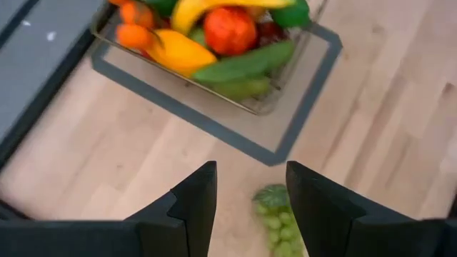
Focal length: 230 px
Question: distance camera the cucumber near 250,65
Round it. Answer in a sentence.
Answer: The cucumber near 250,65 appears at a camera distance of 13 in.

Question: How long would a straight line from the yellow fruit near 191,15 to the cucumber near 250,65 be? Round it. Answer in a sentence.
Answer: The real-world distance between the yellow fruit near 191,15 and the cucumber near 250,65 is approximately 5 in.

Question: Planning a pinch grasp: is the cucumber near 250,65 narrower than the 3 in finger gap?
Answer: Yes

